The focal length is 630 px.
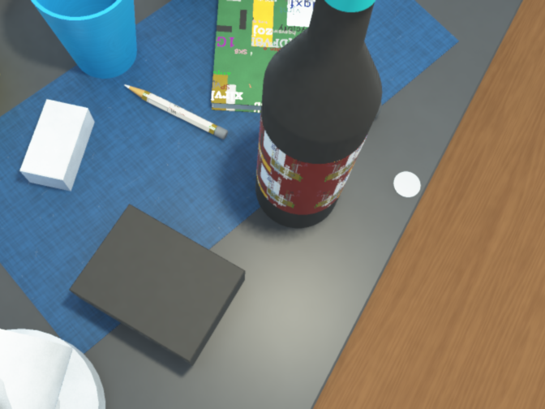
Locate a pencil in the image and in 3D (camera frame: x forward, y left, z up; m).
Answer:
(180, 112), at (0.581, 0.085, 0.085)

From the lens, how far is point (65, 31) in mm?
511

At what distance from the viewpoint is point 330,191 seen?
18.91 inches

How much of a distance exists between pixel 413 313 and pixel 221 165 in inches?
35.09

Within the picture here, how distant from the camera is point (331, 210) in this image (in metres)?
0.557

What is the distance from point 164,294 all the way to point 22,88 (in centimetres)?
25.1

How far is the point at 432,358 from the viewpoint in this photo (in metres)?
1.320

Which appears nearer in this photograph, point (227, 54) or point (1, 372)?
point (1, 372)

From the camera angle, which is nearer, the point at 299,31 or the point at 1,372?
the point at 1,372

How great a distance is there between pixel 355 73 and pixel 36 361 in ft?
0.844

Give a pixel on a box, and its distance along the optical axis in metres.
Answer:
(159,283), 0.500 metres

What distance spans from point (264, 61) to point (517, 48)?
1.199 metres

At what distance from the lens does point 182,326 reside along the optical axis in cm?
49.0

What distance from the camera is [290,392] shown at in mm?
515

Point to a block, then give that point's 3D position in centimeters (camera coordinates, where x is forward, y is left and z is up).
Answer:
[57,145], at (54.2, 18.4, 5.0)

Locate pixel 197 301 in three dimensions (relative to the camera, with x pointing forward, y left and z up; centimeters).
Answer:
(49.7, 5.9, -7.6)

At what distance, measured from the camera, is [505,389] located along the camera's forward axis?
1.306 metres

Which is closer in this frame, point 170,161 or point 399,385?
point 170,161

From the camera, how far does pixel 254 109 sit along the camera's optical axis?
1.949ft

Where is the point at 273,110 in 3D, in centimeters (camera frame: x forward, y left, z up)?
(38.6, -0.1, 5.8)

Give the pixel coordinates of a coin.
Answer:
(406,184)
